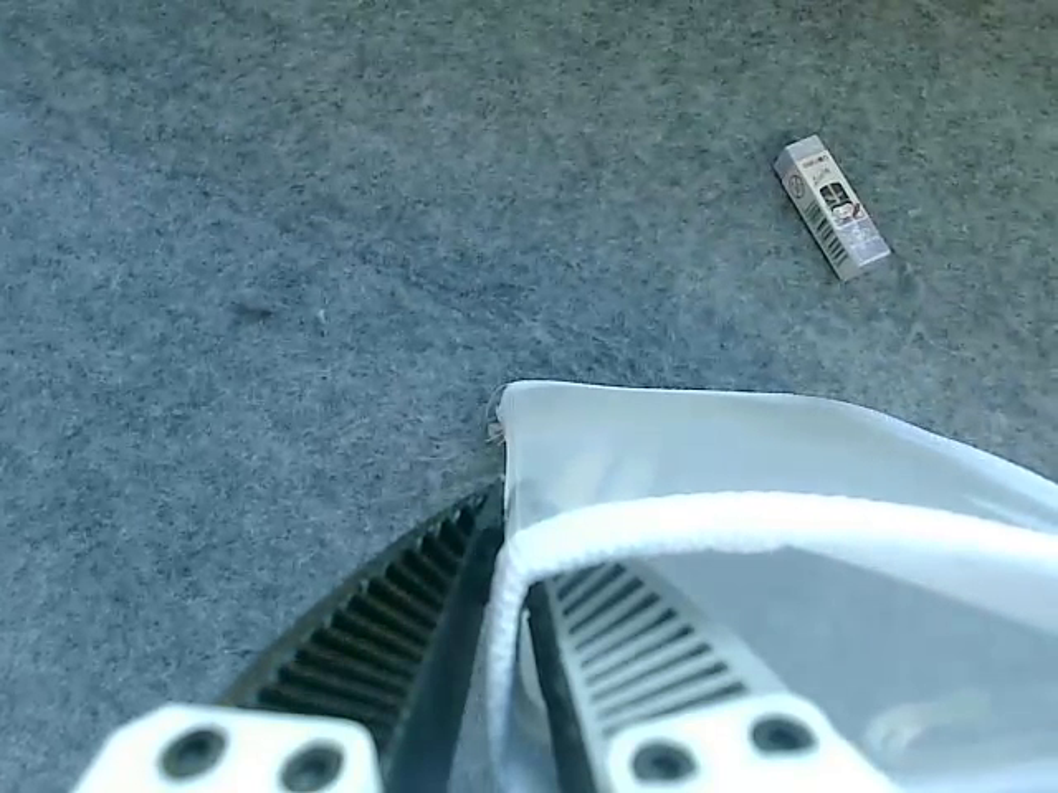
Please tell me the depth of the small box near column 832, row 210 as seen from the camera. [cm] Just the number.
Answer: 29.5
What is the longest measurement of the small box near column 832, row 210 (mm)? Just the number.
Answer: 59
